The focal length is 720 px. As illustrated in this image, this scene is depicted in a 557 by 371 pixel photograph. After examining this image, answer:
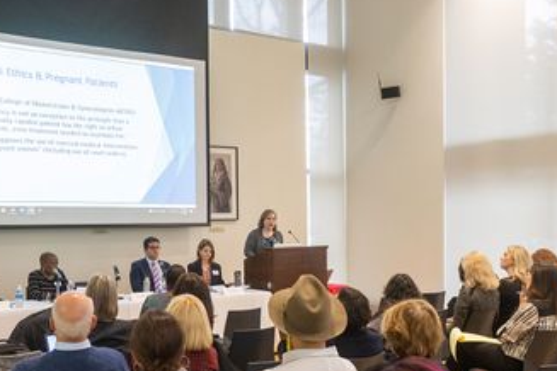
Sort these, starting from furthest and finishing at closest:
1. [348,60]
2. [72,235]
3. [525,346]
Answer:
1. [348,60]
2. [72,235]
3. [525,346]

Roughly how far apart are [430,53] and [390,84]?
73cm

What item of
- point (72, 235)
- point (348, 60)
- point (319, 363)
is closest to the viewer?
point (319, 363)

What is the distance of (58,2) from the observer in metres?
8.16

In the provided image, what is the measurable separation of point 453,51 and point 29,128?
5.34 metres

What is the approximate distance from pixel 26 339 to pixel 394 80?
7.42 metres

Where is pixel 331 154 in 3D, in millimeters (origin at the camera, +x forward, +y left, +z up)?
(10908, -780, 461)

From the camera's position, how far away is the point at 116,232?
8.60 meters

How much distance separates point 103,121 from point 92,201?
93 cm

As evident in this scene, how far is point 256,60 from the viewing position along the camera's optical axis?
32.9 feet

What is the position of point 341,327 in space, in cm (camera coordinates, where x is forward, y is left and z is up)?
(254, -22, -50)

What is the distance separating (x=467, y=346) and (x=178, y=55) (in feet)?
18.4

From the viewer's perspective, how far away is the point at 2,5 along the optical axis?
25.3ft

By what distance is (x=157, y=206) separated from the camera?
28.6ft

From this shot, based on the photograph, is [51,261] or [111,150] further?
[111,150]

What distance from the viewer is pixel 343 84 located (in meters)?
11.1

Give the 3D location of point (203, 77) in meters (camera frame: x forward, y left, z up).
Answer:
(9.11, 0.94, 1.34)

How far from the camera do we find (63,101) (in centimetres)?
805

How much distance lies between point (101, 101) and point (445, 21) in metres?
4.55

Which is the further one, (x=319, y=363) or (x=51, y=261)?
(x=51, y=261)

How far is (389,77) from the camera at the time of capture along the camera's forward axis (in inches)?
406

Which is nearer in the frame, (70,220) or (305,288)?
(305,288)

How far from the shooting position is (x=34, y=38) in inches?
311
